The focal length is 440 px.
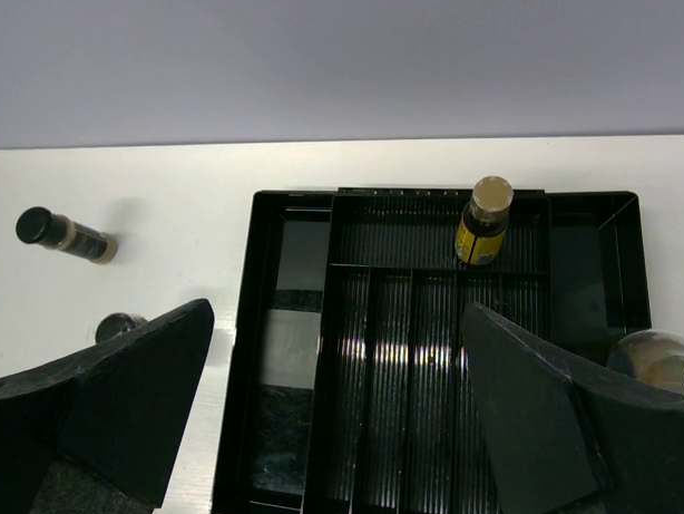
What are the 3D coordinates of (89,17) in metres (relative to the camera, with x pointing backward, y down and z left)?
(-0.367, -0.200, 0.211)

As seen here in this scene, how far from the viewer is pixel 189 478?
1.512 ft

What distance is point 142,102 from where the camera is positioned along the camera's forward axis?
489mm

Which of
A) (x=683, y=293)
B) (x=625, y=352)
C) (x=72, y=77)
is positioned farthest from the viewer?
(x=72, y=77)

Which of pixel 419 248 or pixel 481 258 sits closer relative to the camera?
pixel 481 258

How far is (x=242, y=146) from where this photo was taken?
1.813ft

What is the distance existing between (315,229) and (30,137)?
0.423 meters

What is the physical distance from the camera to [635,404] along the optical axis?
6.2 centimetres

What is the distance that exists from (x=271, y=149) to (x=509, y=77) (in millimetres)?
284

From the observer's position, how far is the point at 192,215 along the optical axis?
0.539 meters

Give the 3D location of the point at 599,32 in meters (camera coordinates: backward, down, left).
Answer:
(-0.334, -0.175, -0.201)

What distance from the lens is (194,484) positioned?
1.504ft

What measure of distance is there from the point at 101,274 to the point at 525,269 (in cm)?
49.3

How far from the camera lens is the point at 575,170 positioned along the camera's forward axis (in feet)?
1.514

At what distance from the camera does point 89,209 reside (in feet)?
1.882

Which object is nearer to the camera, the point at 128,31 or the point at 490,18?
the point at 490,18

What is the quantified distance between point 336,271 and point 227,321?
14.2 cm

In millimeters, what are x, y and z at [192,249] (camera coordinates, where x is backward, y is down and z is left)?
(-527, -9, 179)

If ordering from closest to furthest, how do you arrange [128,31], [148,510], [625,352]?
[148,510] < [625,352] < [128,31]

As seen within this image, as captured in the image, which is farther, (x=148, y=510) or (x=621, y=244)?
(x=621, y=244)

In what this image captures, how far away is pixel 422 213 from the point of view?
47.3 centimetres

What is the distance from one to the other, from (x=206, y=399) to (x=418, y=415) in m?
0.227

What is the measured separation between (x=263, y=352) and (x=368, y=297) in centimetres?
13.3
